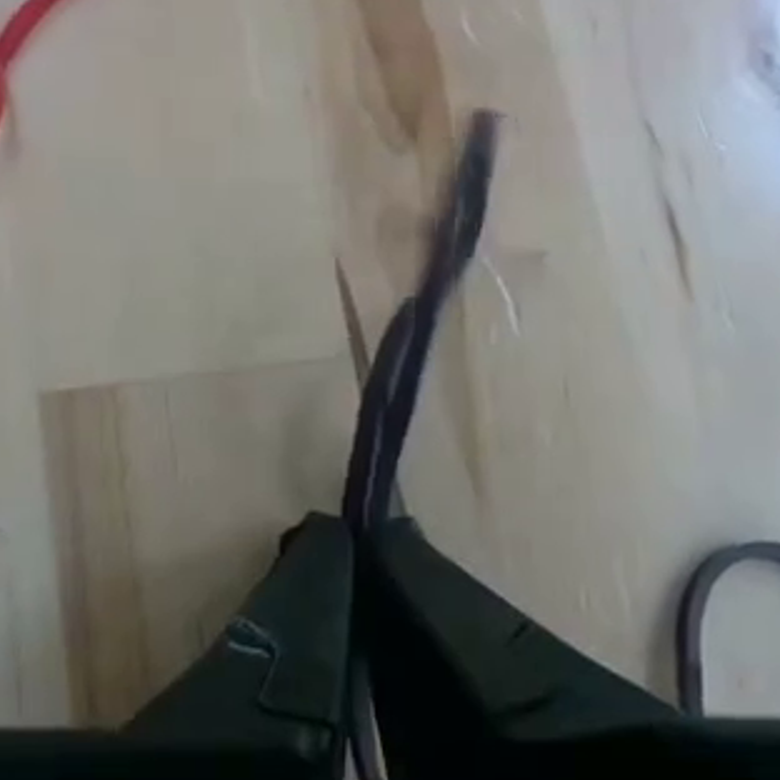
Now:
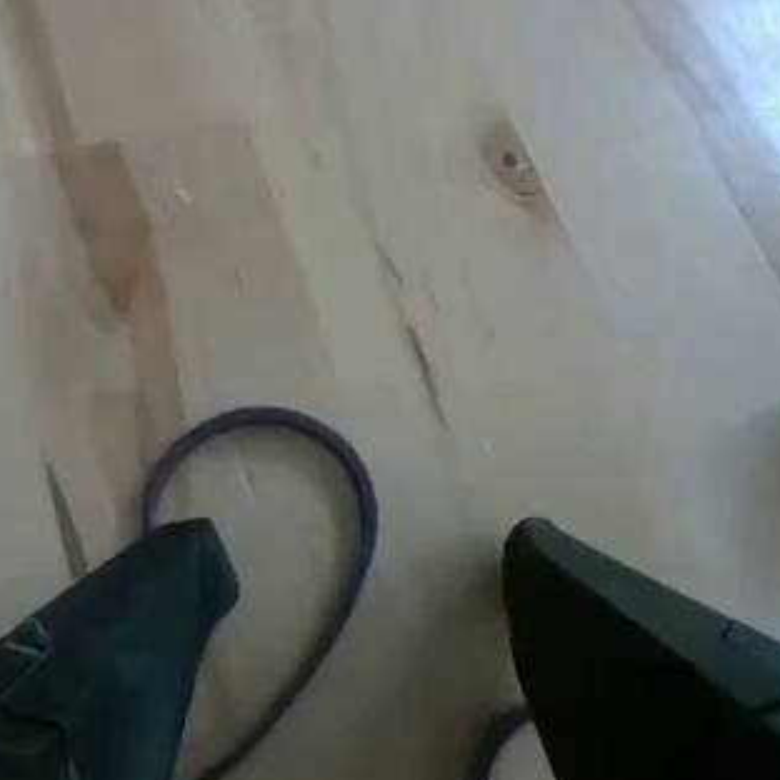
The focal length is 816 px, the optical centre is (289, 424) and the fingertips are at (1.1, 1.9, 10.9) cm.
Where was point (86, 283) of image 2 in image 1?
[379, 103]
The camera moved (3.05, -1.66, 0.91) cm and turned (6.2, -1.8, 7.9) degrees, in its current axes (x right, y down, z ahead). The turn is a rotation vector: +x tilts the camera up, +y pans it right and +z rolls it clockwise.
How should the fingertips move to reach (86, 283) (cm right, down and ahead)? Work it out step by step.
Match in image 1: (379, 103)
Lens distortion: small
With the camera's turn undone = (379, 103) rotated by (-6.2, 1.8, -7.9) degrees = (364, 190)
Disparity in x = 364 − 86 = 278 px
Pixels from centre = 364 − 289 = 75 px
Depth = (focal length × move right − pixels from centre × move ahead) / disparity = (816 × 3.05 − 75 × 0.91) / 278 = (2488.8 − 68.25) / 278 = 2420.55 / 278 = 8.7 cm
Right of the camera = (x − centre x) × depth / focal length = (86 − 289) × 8.7 / 816 = -2.2 cm
Down from the camera = (y − centre y) × depth / focal length = (283 − 424) × 8.7 / 816 = -1.5 cm
From the fingertips = (right, down, depth) − fingertips = (-2.2, -1.5, 8.7) − (1.1, 1.9, 10.9) = (-3.3, -3.4, -2.2) cm
If I closed now, would that point be between the fingertips? no
